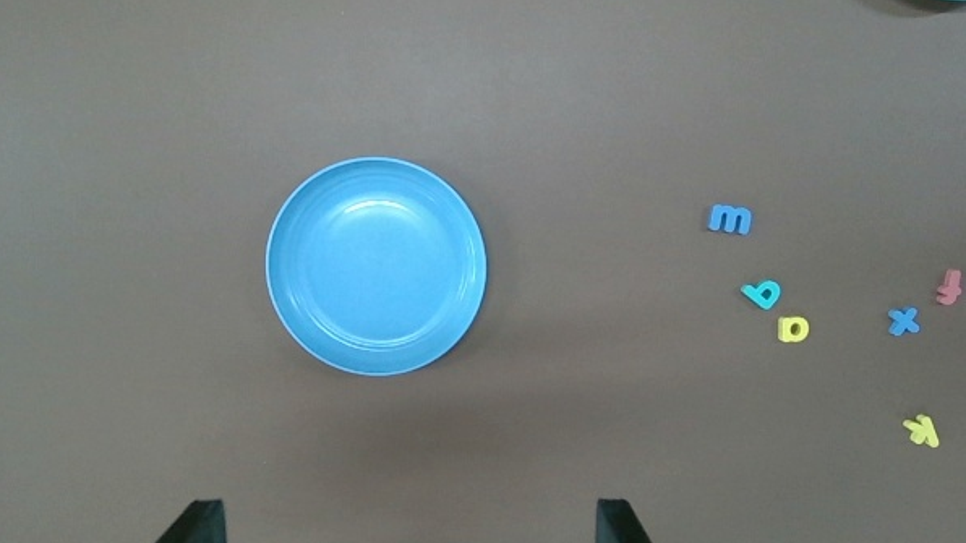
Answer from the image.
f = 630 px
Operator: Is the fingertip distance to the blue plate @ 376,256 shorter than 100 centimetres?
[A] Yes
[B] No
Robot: [A]
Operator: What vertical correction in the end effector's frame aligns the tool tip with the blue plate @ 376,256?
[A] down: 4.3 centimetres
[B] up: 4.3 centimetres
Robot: [B]
